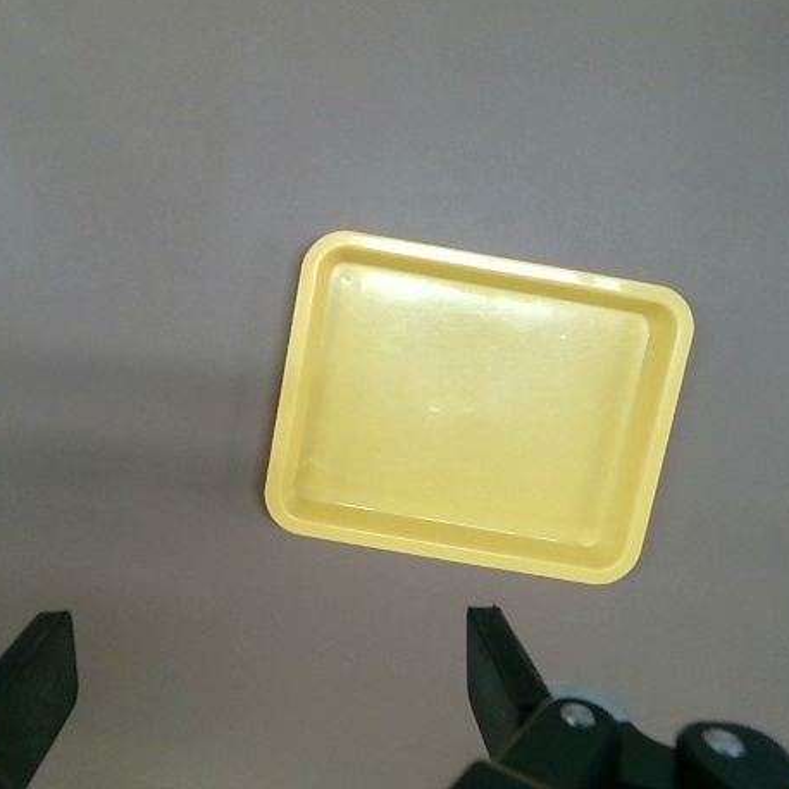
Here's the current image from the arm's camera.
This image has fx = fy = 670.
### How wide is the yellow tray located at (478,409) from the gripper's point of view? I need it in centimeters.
about 32.7 centimeters

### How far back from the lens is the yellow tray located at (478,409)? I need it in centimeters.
about 59.1 centimeters

